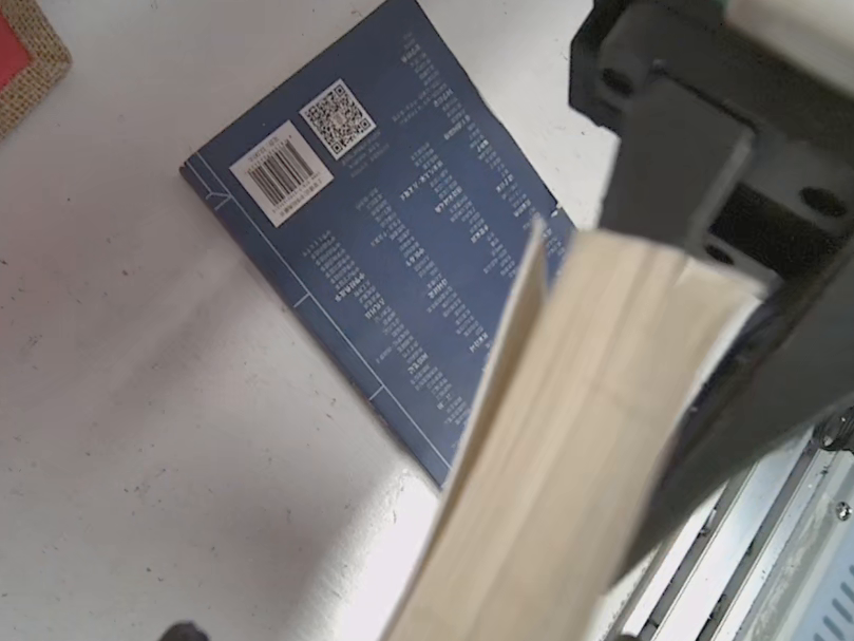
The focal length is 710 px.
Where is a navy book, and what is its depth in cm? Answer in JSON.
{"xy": [372, 187], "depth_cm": 34.6}
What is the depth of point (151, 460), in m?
0.30
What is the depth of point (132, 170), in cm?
31.7
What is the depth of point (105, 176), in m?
0.31
